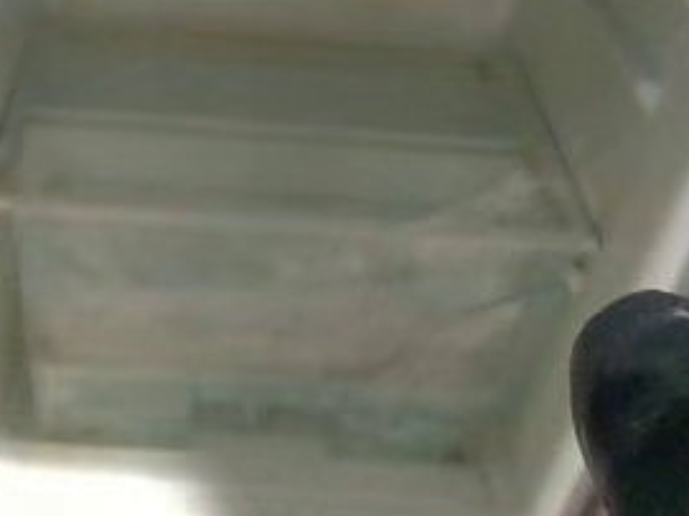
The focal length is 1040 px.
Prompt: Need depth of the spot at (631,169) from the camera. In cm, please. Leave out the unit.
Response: 61

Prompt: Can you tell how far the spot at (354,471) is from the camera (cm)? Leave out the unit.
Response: 76

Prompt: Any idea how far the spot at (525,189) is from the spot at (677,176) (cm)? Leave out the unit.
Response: 13

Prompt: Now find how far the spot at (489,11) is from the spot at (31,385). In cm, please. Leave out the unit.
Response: 45

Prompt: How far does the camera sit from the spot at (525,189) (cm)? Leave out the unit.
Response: 68

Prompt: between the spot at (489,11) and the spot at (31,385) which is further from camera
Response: spot at (489,11)

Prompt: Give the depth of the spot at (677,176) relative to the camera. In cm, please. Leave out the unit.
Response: 56

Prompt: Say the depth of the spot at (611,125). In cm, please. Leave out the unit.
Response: 64

